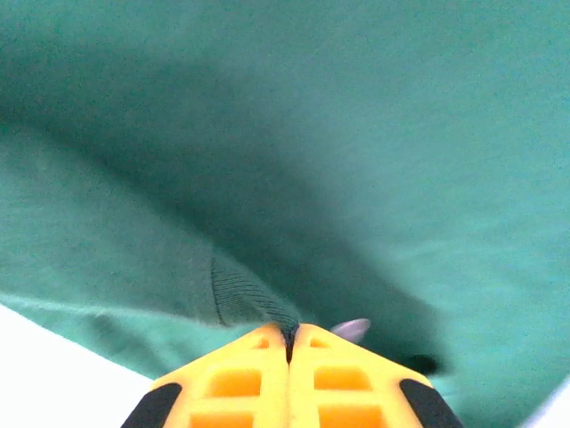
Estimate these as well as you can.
[INFO] deeper of the point at (154, 94) and the point at (538, 111): point at (538, 111)
[INFO] the point at (294, 327) depth from viewpoint (millimetres): 87
[INFO] the point at (121, 160) depth from viewpoint (millimetres): 169
